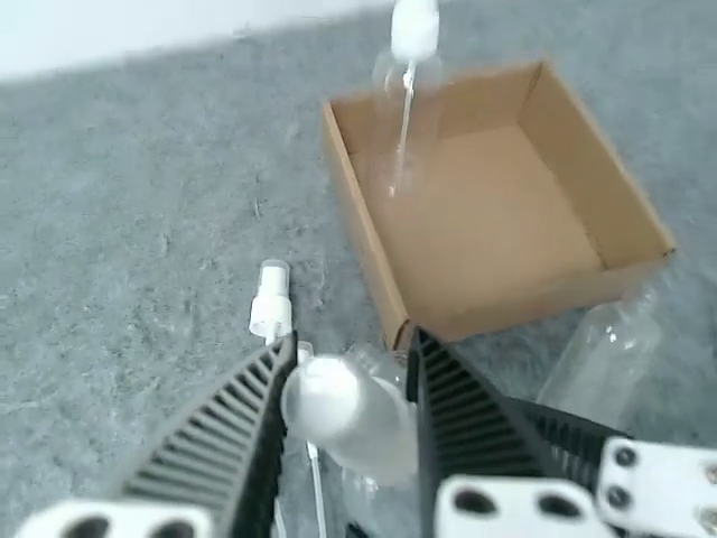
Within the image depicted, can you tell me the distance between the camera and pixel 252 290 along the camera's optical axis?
279 millimetres

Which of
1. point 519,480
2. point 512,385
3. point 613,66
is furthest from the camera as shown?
point 613,66

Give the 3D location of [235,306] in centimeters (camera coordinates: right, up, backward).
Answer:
(-6.6, -1.7, -27.5)

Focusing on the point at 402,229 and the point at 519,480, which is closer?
the point at 519,480

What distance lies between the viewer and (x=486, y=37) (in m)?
0.38

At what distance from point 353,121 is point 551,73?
123 mm

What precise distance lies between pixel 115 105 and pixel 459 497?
0.35 meters

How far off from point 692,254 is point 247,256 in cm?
24.9

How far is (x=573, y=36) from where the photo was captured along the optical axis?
1.211 feet

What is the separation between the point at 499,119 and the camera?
336 mm

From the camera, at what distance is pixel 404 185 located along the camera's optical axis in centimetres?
31.6

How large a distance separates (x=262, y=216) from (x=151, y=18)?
0.18 m

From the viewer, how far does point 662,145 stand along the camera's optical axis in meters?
0.32

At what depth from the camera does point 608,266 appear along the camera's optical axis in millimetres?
294

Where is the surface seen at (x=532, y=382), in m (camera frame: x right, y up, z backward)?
(0.088, -0.054, -0.254)

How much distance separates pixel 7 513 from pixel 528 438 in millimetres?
258

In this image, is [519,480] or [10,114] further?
[10,114]

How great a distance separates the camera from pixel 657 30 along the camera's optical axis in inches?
14.34

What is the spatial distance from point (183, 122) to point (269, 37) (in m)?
0.10

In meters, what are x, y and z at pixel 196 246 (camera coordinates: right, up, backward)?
(-0.092, 0.016, -0.290)

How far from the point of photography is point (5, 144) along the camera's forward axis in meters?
0.33

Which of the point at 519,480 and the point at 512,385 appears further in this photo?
the point at 512,385

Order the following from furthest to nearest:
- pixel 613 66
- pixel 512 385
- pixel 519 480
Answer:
pixel 613 66, pixel 512 385, pixel 519 480
